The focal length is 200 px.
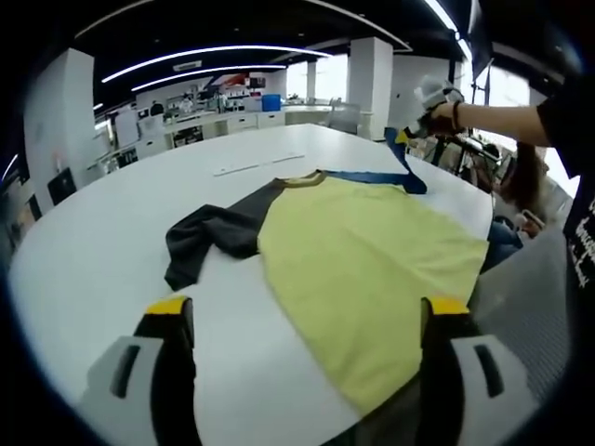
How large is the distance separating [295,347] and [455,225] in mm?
380

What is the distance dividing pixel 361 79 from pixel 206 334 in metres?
4.789

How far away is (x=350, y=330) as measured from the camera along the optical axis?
0.175 meters

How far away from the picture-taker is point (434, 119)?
32.4 centimetres

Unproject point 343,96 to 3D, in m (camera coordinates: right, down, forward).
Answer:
(1.016, -3.293, 4.427)

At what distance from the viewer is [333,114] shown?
2698mm

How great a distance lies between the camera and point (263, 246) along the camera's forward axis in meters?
0.269

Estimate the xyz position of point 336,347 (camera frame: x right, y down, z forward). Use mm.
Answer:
(30, 124, 160)

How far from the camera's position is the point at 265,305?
0.657 ft

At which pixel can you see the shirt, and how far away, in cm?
[358, 269], 24.2 cm

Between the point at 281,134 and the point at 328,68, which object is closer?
the point at 281,134

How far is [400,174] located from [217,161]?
0.591 metres

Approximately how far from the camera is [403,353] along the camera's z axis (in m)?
0.146

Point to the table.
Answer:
[94,251]

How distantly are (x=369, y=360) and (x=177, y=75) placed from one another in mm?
6688

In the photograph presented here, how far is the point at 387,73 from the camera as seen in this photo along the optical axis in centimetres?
325.6

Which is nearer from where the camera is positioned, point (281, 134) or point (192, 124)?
point (281, 134)

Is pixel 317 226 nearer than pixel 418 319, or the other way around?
pixel 418 319

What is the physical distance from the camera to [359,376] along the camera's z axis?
132mm
